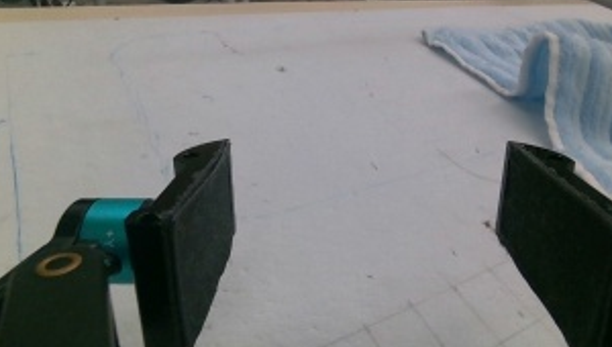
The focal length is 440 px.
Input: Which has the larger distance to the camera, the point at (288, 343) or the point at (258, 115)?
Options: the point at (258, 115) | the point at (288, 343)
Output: the point at (258, 115)
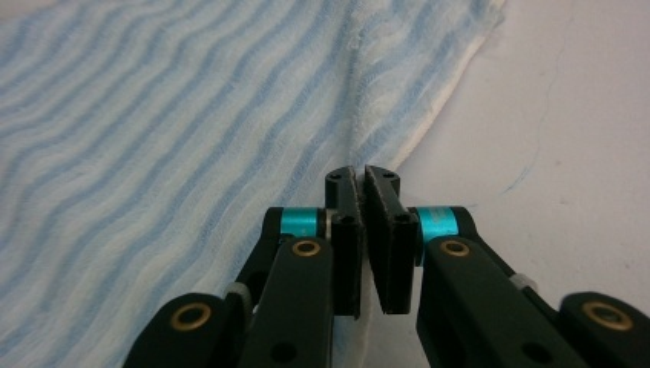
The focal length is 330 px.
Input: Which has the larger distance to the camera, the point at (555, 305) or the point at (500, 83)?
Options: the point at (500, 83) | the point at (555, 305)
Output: the point at (500, 83)
